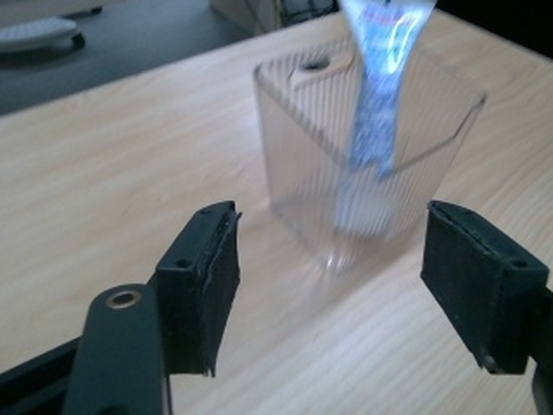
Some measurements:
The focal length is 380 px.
**At what distance from the camera does pixel (x=488, y=396) appear in inches?**
8.1 inches

**how far pixel (x=64, y=261) from pixel (x=488, y=396)
[inches]**
11.2 inches

**Camera-to-pixel (x=7, y=260) range in inches?**
10.6 inches

**Looking at this photo, is pixel (x=455, y=365) or pixel (x=44, y=211) farther from where the picture was taken?**
pixel (x=44, y=211)

**Looking at this photo, what's the depth of pixel (x=311, y=376) in inches?**
8.5 inches

**For this image, determine the depth of pixel (x=64, y=261). [inches]**
10.6 inches

**How far from pixel (x=455, y=365) is pixel (x=44, y=211) in inches?**
12.3 inches

**From the camera, how far is pixel (x=92, y=268) in inches?**
10.4 inches

